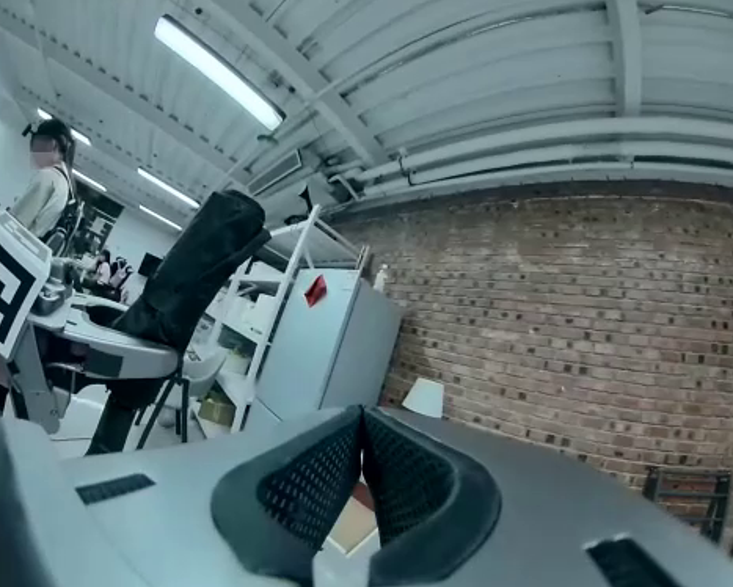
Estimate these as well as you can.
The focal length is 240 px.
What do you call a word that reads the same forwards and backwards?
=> It is called a palindrome.
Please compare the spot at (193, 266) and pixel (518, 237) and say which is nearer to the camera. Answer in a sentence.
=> The spot at (193, 266) sits closer.
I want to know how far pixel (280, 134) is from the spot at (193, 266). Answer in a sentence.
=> It's about 2.508 m.
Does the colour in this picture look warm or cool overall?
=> Cool, with a bluish-green tint
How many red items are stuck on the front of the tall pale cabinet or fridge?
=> There is one red item on its front.
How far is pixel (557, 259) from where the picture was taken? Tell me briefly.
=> Somewhere near 1.098 m.
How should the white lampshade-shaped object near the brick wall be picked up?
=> Grip it gently by its sides, since it may be light and easily dented.
